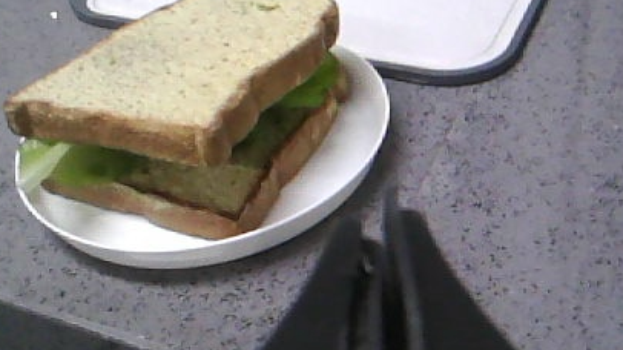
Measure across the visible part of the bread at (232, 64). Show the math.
Actual size ≈ 13.6 cm
Edge pixels: (79, 142), (338, 12)
Apparent size = √((338 - 79)² + (142 - 12)²) = 290 px
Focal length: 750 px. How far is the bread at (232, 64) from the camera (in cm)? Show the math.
Distance = focal length × actual size / apparent size = 750 × 13.6 / 290 = 35.2 cm
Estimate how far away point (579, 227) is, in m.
0.331
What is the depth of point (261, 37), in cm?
35.5
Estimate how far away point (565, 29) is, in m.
0.477
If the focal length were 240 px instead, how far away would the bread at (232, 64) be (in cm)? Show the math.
Distance = focal length × actual size / apparent size = 240 × 13.6 / 290 = 11.3 cm
